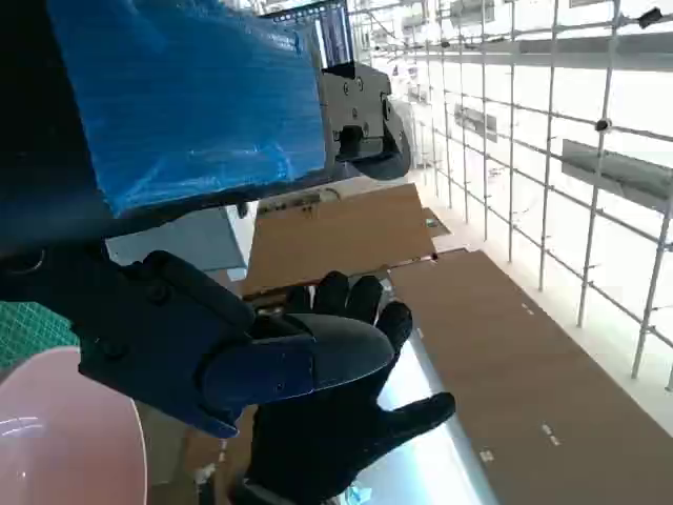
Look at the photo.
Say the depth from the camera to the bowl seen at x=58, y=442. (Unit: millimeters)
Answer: Around 317 mm.
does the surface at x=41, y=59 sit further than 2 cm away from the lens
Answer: Yes.
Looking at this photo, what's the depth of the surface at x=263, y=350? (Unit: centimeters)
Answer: Around 8.6 cm.
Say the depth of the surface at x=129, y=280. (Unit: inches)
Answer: Around 3.1 in.
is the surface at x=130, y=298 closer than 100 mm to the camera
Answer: Yes.
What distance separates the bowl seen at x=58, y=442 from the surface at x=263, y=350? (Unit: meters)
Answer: Around 0.330 m.
